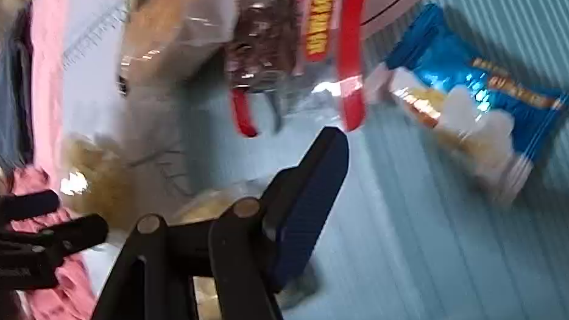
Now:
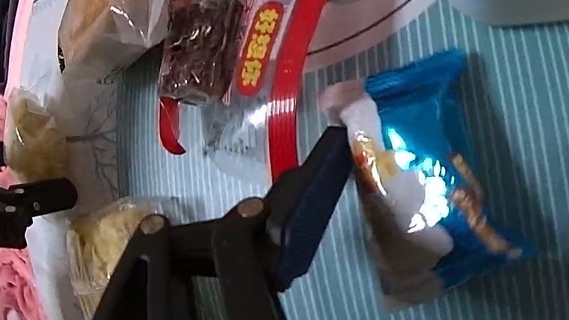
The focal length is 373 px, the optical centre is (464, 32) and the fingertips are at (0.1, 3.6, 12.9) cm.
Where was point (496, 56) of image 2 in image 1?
[502, 1]
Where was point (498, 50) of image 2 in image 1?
out of view
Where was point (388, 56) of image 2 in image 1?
[419, 17]
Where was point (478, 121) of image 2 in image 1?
[499, 51]
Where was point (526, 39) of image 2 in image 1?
out of view
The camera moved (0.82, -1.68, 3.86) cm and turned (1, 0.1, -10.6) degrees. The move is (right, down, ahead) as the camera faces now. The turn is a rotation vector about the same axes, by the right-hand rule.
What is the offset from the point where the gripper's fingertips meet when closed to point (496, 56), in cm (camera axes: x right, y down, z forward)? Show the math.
Same point in image 1: (502, 1)
Lens distortion: small
Without the rotation = (502, 1) rotated by (-1, -0.1, 10.6) degrees = (506, 15)
Disparity in y = 15 − 56 = -41 px
Pixels from centre = 15 − 32 = -17 px
Depth = (focal length × move down − pixels from centre × move ahead) ÷ disparity = (373 × (-1.68) − (-17) × 3.86) ÷ (-41) = (-626.64 − (-65.62)) ÷ (-41) = -561.02 ÷ (-41) = 13.7 cm
Right of the camera = (x − centre x) × depth ÷ focal length = (496 − 464) × 13.7 ÷ 373 = 1.2 cm
Down from the camera = (y − centre y) × depth ÷ focal length = (56 − 32) × 13.7 ÷ 373 = 0.9 cm
Offset = (right, down, depth) − fingertips = (1.2, 0.9, 13.7) − (0.1, 3.6, 12.9) = (1.1, -2.7, 0.8) cm
Would closing now pinch that exact spot? no
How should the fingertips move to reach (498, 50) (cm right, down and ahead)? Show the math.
Same point in image 1: out of view, so can't triangulate
Estimated depth ≈ 13.6 cm
Right of the camera = (x − centre x) × depth ÷ focal length = (498 − 464) × 13.6 ÷ 373 = 1.2 cm
Down from the camera = (y − centre y) × depth ÷ focal length = (50 − 32) × 13.6 ÷ 373 = 0.7 cm
Offset = (right, down, depth) − fingertips = (1.2, 0.7, 13.6) − (0.1, 3.6, 12.9) = (1.1, -2.9, 0.7) cm
Would closing now pinch that exact spot? no
